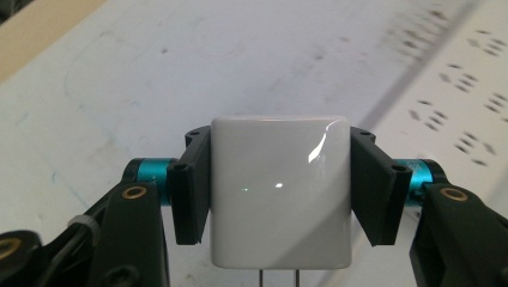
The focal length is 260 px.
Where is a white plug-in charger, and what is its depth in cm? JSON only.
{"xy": [280, 199], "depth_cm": 8.7}
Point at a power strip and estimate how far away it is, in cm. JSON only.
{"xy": [443, 124], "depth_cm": 19.2}
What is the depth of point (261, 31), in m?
0.254
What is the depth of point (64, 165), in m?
0.224
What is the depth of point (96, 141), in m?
0.229
